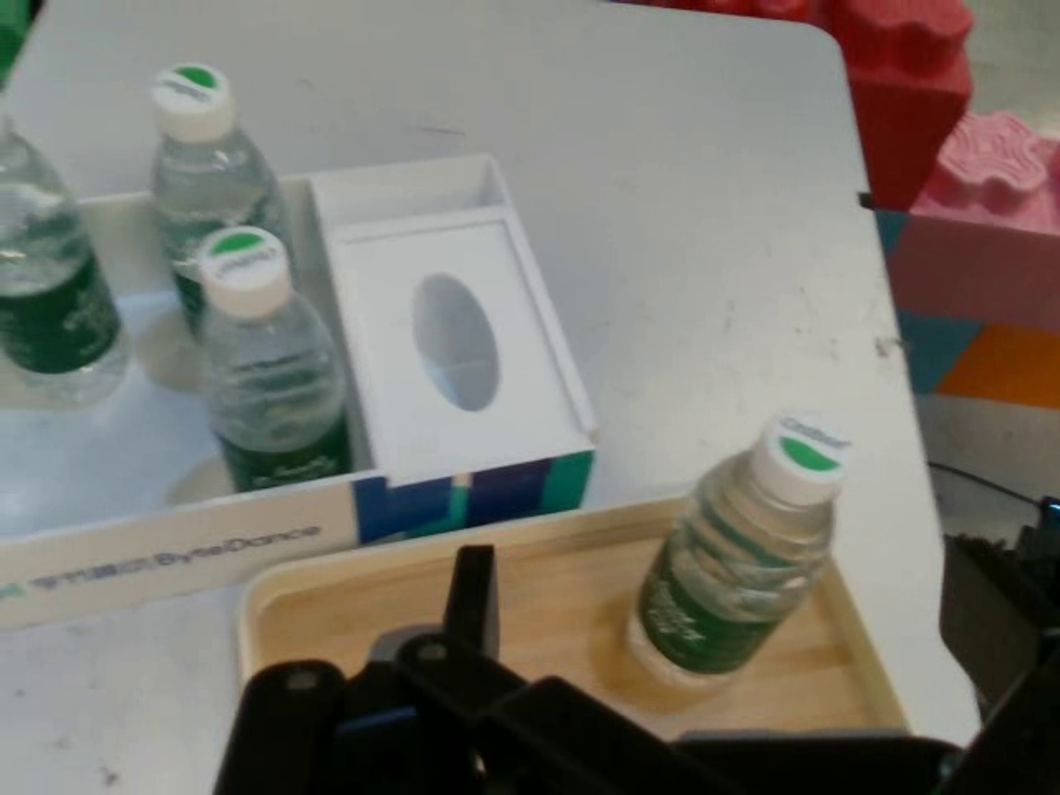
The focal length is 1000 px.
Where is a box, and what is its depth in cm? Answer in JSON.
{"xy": [101, 501], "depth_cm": 51.3}
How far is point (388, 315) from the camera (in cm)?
50.4
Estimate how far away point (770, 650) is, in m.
0.498
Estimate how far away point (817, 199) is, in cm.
68.4
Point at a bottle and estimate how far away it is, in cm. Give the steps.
Location: (741, 558)
Edges: (681, 514), (810, 589)
Apparent size = sqrt((810 - 681)^2 + (589 - 514)^2) = 149 px
Physical size ≈ 5.8 cm
Depth = focal length * physical size / apparent size = 1000 * 5.8 / 149 = 38.9 cm
